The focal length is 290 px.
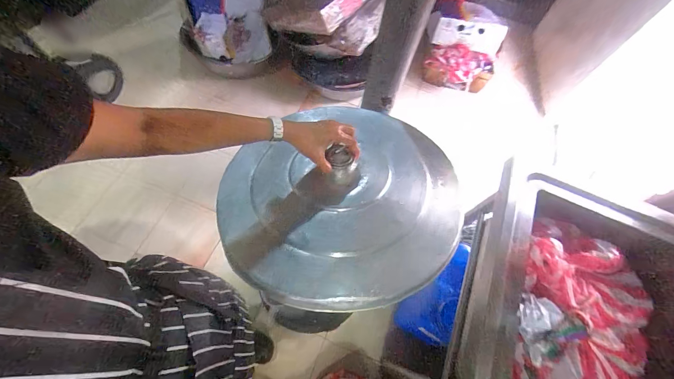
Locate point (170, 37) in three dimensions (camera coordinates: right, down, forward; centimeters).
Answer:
(-91.2, -83.3, 160.9)

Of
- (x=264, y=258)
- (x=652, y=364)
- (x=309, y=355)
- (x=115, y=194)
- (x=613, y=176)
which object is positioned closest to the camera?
(x=264, y=258)

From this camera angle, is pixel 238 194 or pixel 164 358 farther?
pixel 238 194

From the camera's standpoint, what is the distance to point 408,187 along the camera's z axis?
567mm

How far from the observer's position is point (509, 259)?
62.3cm

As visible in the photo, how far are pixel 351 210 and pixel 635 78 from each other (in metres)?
1.912

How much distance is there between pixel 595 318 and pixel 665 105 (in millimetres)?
1620

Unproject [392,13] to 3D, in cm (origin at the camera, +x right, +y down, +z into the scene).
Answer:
(22.1, -70.7, 117.7)

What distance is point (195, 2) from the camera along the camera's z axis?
1.471m

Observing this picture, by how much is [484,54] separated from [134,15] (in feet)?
6.372

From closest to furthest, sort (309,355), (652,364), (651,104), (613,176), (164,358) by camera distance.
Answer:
(164,358)
(652,364)
(309,355)
(651,104)
(613,176)

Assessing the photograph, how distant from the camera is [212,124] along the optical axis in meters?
0.428

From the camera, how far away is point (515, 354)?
0.565 meters

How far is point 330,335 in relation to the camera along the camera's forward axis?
117.6 centimetres

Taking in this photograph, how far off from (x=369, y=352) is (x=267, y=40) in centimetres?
160.8

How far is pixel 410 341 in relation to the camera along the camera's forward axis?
1.064 meters

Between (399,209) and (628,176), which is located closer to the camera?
(399,209)

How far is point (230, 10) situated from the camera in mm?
1624

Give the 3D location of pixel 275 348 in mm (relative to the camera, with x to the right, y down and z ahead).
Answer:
(-240, 622, 1147)

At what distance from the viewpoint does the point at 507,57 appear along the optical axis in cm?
173.6

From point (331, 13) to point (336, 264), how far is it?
3.762ft

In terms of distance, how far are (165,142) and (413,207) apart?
0.412m

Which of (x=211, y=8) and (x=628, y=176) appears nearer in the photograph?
(x=211, y=8)
